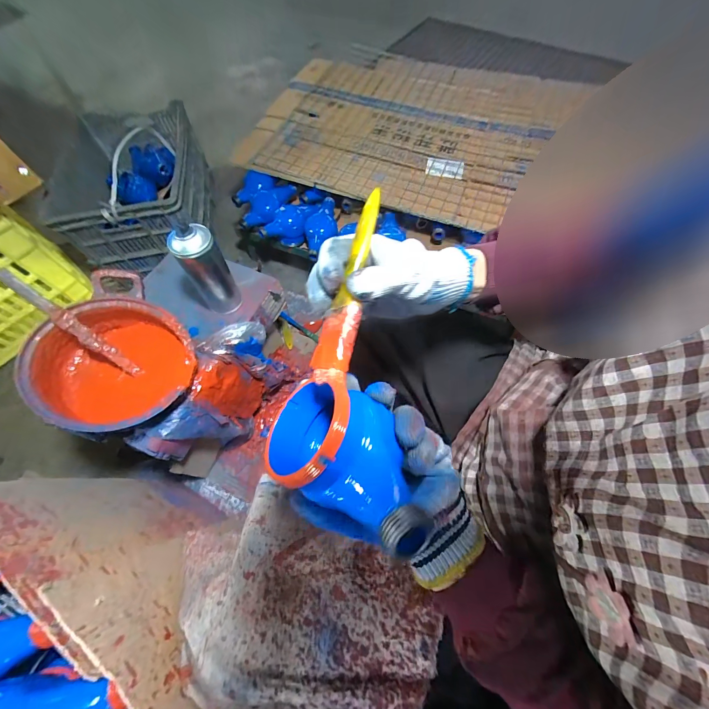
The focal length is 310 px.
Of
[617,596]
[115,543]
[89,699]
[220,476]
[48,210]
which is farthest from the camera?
[48,210]

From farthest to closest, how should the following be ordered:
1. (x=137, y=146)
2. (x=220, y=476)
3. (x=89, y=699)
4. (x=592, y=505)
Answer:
1. (x=137, y=146)
2. (x=220, y=476)
3. (x=89, y=699)
4. (x=592, y=505)

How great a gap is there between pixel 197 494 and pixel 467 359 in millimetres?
636

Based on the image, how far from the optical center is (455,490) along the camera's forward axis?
0.253 metres

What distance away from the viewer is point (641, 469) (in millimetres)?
201

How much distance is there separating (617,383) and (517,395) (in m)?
0.151

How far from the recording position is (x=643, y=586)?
0.579 feet

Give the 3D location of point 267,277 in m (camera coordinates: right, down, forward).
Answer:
(-0.181, -0.161, 0.646)

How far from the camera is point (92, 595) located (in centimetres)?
28.9

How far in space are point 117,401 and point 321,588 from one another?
43.7 centimetres

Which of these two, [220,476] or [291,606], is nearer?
[291,606]

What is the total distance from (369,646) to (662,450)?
282 millimetres

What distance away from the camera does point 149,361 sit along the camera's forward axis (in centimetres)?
53.3

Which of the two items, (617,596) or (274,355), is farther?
(274,355)

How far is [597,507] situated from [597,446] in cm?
5.6

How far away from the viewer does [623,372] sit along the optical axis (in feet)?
0.758

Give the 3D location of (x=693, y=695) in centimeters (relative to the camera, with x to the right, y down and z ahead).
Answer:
(16.3, 16.4, 14.9)

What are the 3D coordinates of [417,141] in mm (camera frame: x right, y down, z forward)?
(191, -645, 939)

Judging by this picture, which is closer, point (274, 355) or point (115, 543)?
point (115, 543)

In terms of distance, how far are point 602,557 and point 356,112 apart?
1233 millimetres

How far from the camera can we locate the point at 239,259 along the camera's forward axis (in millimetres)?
1025

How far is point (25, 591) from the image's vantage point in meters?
0.270

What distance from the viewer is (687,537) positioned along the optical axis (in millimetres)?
169
